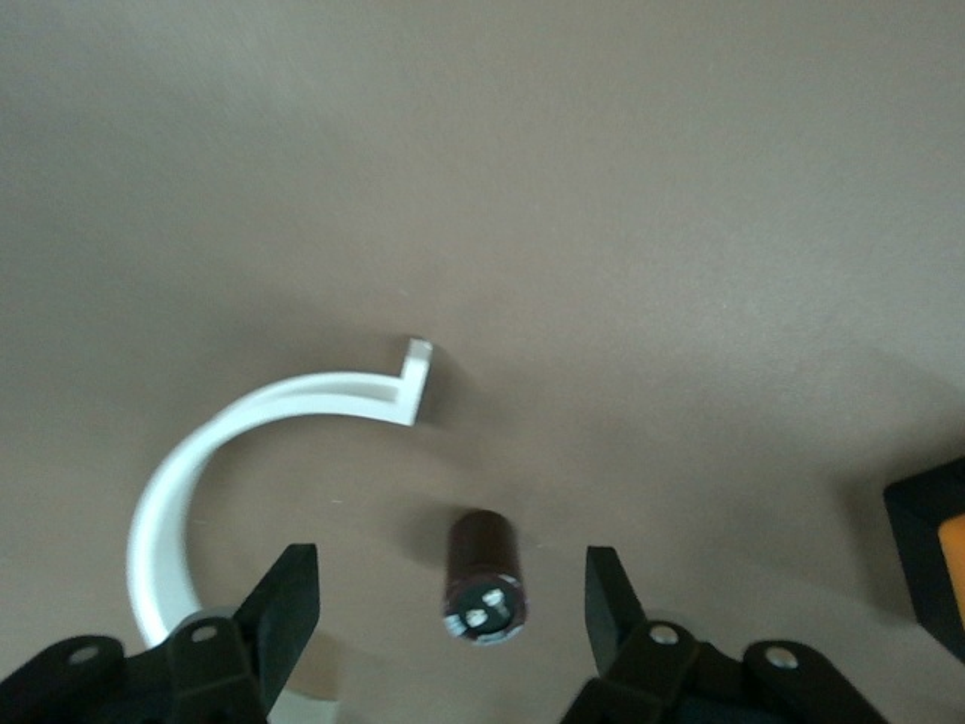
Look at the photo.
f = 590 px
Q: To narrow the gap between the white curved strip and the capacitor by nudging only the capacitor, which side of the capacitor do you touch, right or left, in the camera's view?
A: right
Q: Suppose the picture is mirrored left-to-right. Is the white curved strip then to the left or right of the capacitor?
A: right
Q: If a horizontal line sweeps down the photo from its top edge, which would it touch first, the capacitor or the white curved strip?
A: the white curved strip
